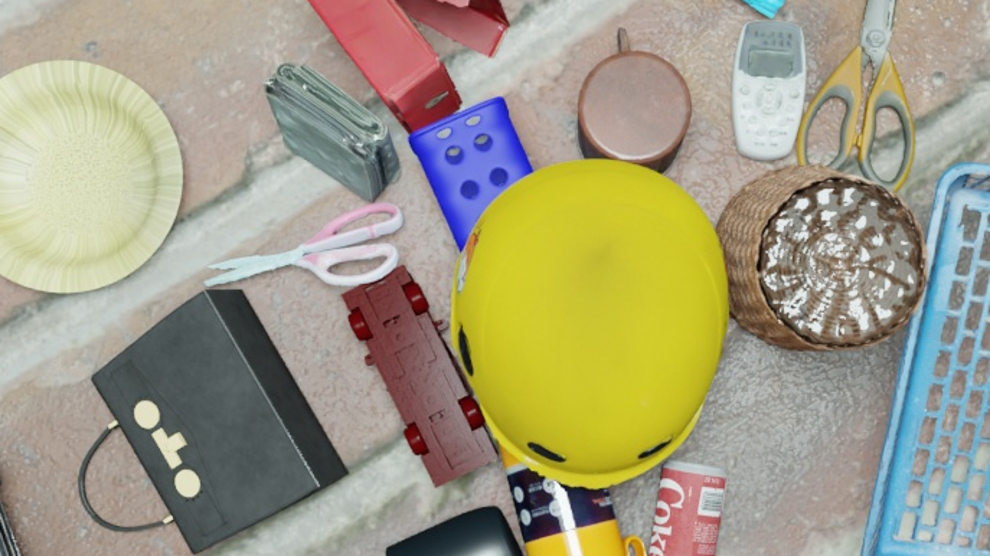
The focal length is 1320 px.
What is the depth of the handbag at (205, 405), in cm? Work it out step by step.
Endpoints: (159, 321), (271, 516)
True size ≈ 18.1 cm
Apparent size = sqrt((271 - 159)^2 + (516 - 321)^2) = 225 px
Distance from the camera = focal length * true size / apparent size = 1320 * 18.1 / 225 = 106.2 cm
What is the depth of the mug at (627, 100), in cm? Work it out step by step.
Endpoints: (624, 28), (625, 162)
True size ≈ 10.6 cm
Apparent size = sqrt((625 - 624)^2 + (162 - 28)^2) = 134 px
Distance from the camera = focal length * true size / apparent size = 1320 * 10.6 / 134 = 104.4 cm
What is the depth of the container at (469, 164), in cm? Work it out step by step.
Endpoints: (409, 134), (463, 248)
True size ≈ 10.1 cm
Apparent size = sqrt((463 - 409)^2 + (248 - 134)^2) = 126 px
Distance from the camera = focal length * true size / apparent size = 1320 * 10.1 / 126 = 105.8 cm
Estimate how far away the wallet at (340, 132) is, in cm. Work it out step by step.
Endpoints: (265, 82), (398, 178)
True size ≈ 12.7 cm
Apparent size = sqrt((398 - 265)^2 + (178 - 82)^2) = 164 px
Distance from the camera = focal length * true size / apparent size = 1320 * 12.7 / 164 = 102.2 cm
